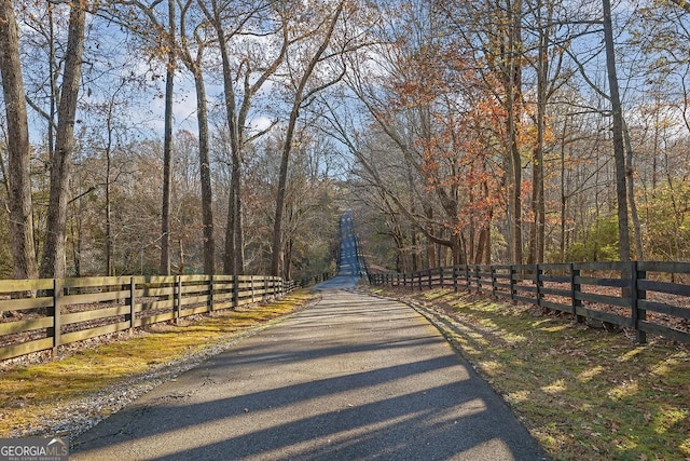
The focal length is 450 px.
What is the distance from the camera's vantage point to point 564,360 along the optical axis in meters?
6.12

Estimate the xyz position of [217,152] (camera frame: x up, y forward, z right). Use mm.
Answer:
(5233, 30625, -8612)

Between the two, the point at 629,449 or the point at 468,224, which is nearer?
the point at 629,449

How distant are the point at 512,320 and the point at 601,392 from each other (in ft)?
16.4

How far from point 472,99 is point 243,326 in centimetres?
1062

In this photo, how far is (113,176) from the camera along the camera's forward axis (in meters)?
27.4

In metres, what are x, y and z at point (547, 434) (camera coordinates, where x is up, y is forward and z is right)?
(-1.64, 3.65, 1.62)

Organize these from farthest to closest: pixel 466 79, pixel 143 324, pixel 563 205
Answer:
pixel 563 205
pixel 466 79
pixel 143 324

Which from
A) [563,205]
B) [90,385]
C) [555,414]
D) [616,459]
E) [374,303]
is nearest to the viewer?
[616,459]

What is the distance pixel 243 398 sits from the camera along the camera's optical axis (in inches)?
180

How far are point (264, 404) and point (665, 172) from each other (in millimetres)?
22280

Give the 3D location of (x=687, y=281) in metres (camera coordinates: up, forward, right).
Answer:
(-1.94, 17.38, 13.09)

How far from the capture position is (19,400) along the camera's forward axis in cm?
448

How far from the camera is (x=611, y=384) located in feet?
16.1

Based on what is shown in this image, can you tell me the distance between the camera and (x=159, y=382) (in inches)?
207

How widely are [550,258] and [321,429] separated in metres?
32.8

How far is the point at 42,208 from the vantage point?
24.8m

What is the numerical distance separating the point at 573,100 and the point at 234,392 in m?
19.9

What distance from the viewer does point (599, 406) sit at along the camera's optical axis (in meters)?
4.32

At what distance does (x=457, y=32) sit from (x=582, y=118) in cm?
1741

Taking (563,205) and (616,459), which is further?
(563,205)

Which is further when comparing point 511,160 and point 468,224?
point 468,224

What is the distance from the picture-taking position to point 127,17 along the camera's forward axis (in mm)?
8695
